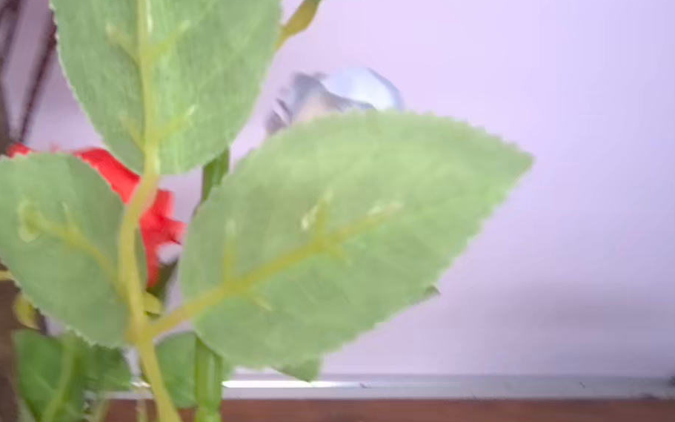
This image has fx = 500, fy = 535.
viewer distance to pixel (667, 255): 74.5 centimetres.
pixel (349, 262) vs pixel (495, 41) nearer: Pixel (349, 262).
pixel (555, 114) depth (from camera): 60.9 centimetres.
